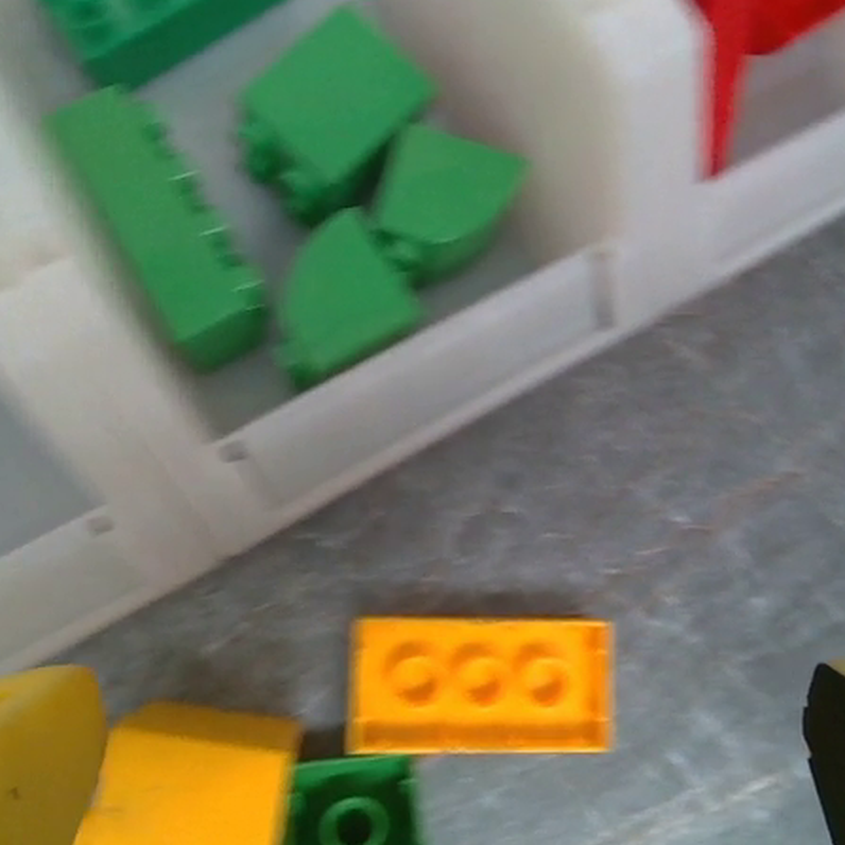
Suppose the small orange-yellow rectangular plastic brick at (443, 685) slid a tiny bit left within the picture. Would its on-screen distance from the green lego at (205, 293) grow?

no

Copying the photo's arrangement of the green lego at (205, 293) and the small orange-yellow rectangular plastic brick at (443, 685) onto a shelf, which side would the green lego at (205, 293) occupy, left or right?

left

